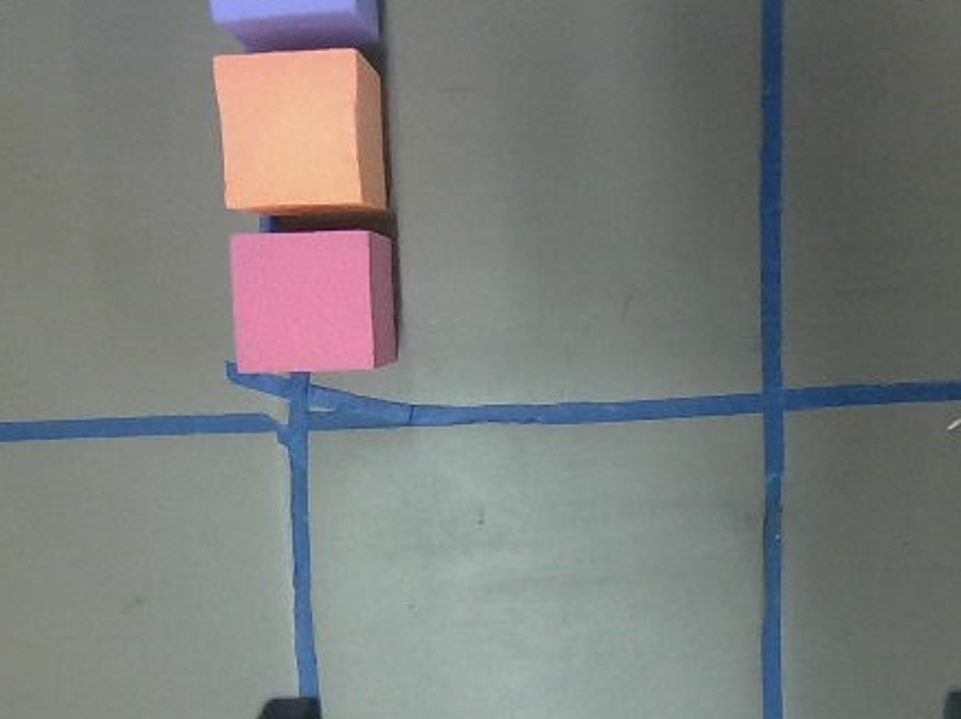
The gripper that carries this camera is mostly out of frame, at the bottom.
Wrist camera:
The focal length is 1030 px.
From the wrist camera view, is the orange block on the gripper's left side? Yes
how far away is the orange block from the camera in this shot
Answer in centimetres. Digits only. 42.6
